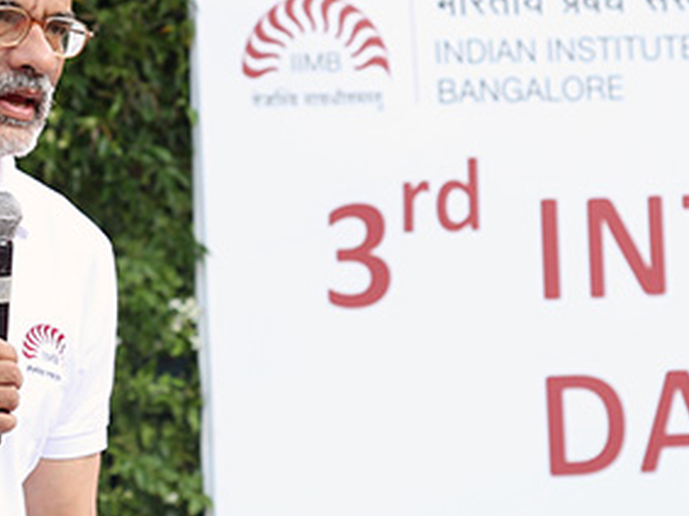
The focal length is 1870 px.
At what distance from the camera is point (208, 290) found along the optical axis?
170 inches

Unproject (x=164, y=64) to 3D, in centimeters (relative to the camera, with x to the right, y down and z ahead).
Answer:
(-43, -47, 449)

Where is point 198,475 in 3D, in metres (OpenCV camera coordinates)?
(-0.34, 0.51, 4.35)

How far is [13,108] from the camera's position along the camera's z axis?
216 centimetres

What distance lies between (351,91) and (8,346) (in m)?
2.44

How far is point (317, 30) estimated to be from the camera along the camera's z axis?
4.35 meters

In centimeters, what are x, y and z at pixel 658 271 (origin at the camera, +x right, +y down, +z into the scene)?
(75, 3, 451)

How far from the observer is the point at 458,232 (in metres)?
4.43

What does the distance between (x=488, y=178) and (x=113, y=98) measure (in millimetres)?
907

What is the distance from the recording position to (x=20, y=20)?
220cm

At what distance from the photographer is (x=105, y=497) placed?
14.3 feet

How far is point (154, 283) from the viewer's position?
171 inches

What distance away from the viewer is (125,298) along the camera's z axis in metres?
4.34

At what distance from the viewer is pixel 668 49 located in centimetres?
455
